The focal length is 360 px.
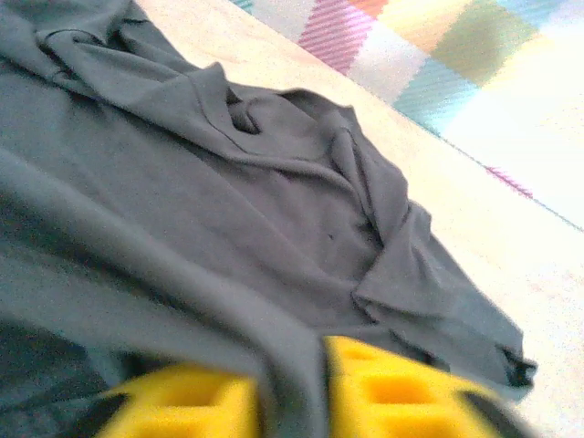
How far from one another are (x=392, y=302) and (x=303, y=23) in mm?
439

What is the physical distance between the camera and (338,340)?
0.287ft

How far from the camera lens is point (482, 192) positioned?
0.487m

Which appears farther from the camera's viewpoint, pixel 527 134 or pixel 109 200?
pixel 527 134

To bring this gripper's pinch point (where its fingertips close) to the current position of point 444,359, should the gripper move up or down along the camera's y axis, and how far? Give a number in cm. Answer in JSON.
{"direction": "down", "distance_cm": 7.5}

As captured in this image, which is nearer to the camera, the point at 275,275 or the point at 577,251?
the point at 275,275

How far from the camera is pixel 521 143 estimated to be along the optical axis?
0.516 metres

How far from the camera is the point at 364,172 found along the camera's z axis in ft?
1.161

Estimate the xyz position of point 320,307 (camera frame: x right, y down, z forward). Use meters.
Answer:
(0.025, 0.068, 0.276)

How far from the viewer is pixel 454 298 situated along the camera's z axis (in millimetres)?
286

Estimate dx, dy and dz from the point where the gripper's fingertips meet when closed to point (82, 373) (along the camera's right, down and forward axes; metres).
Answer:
(-0.104, 0.042, 0.085)

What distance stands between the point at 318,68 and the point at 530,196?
386 millimetres

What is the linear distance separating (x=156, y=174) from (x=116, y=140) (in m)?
0.046

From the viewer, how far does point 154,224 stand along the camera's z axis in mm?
266

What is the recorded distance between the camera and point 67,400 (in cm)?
18.0

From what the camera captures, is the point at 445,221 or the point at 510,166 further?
the point at 510,166

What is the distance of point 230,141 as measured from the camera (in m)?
0.314

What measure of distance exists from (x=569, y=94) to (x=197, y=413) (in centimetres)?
58.3

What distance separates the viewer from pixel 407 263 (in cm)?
28.9

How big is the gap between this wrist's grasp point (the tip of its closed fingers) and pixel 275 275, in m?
0.186

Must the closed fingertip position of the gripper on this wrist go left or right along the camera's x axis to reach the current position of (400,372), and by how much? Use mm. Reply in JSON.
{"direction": "right", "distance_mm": 21}

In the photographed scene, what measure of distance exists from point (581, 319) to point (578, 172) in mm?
226

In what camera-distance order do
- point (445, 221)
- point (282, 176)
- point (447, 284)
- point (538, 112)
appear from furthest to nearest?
point (538, 112), point (445, 221), point (282, 176), point (447, 284)

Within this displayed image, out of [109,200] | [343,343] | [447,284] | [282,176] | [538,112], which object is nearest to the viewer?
[343,343]

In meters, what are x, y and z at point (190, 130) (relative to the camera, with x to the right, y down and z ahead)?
(-0.081, -0.074, 0.297)

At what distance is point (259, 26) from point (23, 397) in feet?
1.664

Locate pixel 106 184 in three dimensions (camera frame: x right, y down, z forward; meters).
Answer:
(-0.137, -0.027, 0.269)
